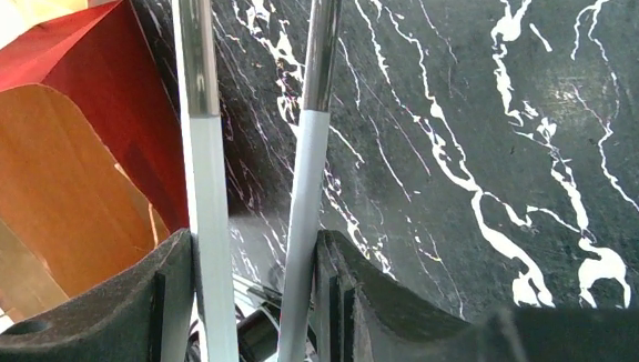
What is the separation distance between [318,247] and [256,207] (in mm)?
380

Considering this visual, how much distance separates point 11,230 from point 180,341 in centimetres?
37.1

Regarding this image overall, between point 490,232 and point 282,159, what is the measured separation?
0.663 ft

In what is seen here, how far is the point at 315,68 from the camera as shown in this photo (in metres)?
0.127

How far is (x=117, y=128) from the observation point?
1.497 feet

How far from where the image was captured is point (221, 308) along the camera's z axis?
0.428 ft

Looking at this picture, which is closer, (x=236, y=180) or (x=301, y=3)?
(x=301, y=3)

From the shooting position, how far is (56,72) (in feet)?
1.281

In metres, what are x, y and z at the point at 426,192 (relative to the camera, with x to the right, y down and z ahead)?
(0.056, 0.006, 0.262)

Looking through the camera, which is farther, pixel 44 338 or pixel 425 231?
pixel 425 231

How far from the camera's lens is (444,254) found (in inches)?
10.90

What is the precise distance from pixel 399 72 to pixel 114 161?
314mm

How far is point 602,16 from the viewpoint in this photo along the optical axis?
14.9 cm

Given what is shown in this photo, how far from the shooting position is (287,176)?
0.404 metres

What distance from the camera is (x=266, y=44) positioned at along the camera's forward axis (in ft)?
1.063

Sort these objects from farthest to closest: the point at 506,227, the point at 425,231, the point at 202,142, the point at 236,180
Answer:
the point at 236,180, the point at 425,231, the point at 506,227, the point at 202,142

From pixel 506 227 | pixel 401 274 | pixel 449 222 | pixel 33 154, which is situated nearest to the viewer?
pixel 506 227

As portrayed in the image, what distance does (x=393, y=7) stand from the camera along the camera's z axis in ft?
0.706

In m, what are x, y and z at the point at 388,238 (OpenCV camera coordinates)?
(0.044, 0.037, 0.319)

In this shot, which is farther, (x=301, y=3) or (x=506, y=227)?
(x=301, y=3)

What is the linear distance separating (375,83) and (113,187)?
308mm

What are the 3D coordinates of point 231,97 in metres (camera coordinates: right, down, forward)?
(-0.079, -0.074, 0.421)

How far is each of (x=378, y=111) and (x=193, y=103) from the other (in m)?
0.149
